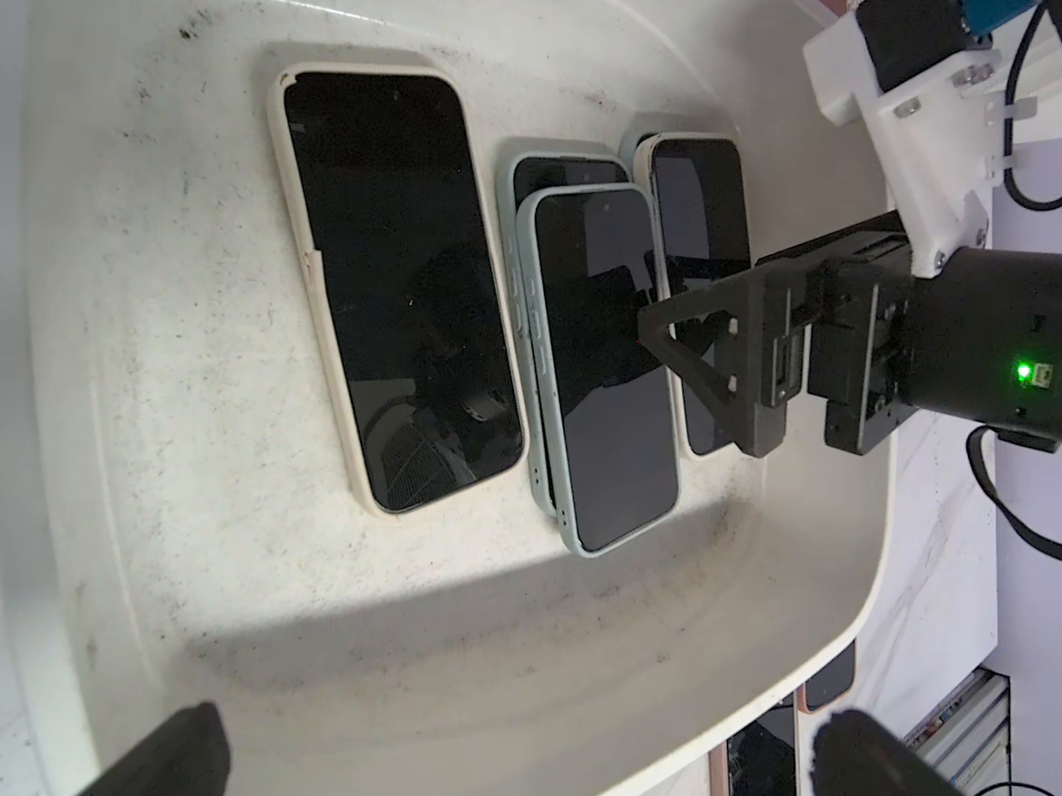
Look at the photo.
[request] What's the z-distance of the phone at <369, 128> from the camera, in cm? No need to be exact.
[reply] about 22 centimetres
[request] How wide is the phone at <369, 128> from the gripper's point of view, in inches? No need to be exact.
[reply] about 3 inches
